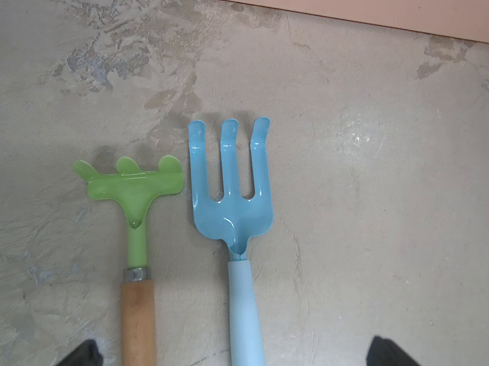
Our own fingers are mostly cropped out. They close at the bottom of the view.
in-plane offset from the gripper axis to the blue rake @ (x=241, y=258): 0.002 m to the right / 0.040 m down
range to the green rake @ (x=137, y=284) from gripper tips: 0.114 m
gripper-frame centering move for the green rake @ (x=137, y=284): 0.069 m to the left / 0.044 m down
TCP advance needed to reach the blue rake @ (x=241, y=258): 0.100 m
